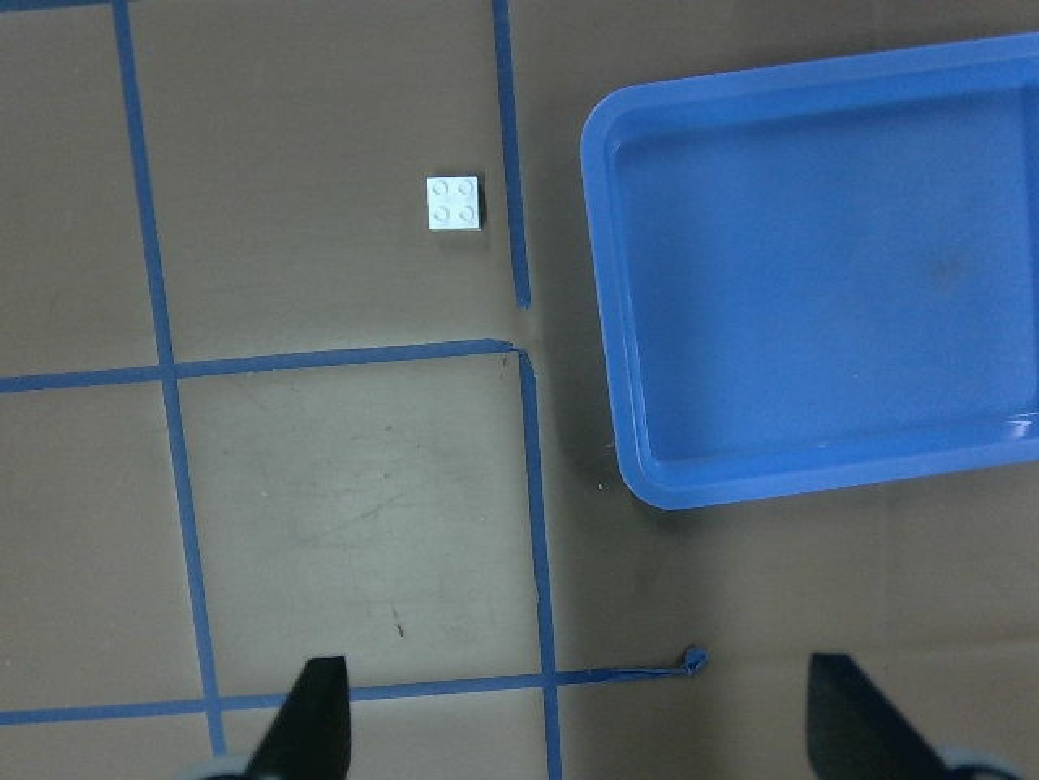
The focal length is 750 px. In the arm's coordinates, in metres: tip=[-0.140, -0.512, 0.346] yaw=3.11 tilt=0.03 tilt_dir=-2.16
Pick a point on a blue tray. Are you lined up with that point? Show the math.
Blue tray: pixel (814, 228)
Spot straight below the gripper: (537, 433)
Offset right in the picture ≈ 0.185 m
Offset up in the picture ≈ 0.133 m
Picture right, in the arm's axes = (cos(yaw), sin(yaw)) = (cos(3.11), sin(3.11)) = (-1.000, 0.032)
Picture up, in the arm's axes = (-sin(yaw), cos(yaw)) = (-0.032, -1.000)
Move = offset right × picture right + offset up × picture up = 0.185 × (-1.000, 0.032) + 0.133 × (-0.032, -1.000) = (-0.189, -0.127) m
Goal = tip + move = (-0.140, -0.512) + (-0.189, -0.127) = (-0.329, -0.639) m
Length of the move = √((-0.189)² + (-0.127)²) = 0.228 m
Lined up (within 0.02 m)? 0.228 ≥ 0.02, so no
